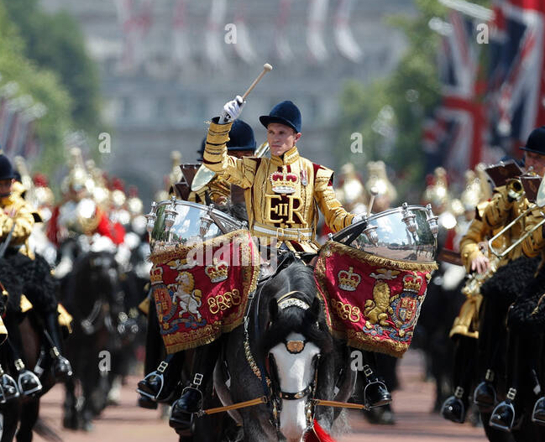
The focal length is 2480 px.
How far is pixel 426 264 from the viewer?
1428 centimetres

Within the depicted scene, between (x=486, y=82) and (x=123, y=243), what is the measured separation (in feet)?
106

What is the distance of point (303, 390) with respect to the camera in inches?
528

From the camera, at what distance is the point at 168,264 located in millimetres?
14272

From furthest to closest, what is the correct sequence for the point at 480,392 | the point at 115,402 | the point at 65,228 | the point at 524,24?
the point at 524,24 → the point at 115,402 → the point at 65,228 → the point at 480,392

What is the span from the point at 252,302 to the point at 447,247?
36.0 feet

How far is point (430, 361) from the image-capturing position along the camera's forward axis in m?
37.8

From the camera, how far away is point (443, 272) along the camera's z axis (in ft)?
99.6

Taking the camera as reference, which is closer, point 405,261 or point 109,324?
point 405,261

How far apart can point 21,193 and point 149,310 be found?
1.80 meters

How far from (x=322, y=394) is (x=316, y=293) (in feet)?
2.15

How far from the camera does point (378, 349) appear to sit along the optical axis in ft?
46.2

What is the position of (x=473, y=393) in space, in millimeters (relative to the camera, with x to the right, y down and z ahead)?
(1421, 1225, 17592)

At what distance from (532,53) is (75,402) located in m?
16.5

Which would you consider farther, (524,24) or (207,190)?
(524,24)

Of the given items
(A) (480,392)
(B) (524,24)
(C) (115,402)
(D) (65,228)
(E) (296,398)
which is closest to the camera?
(E) (296,398)

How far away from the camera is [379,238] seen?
14.1m

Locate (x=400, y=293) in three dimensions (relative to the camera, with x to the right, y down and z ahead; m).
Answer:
(0.73, 0.42, 14.15)

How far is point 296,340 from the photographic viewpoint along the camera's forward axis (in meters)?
13.4

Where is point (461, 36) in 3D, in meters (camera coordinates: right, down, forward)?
(4.73, -4.63, 62.49)

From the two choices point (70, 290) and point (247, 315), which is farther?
point (70, 290)

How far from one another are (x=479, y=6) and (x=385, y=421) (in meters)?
47.1

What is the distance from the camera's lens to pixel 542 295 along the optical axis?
15.6 m
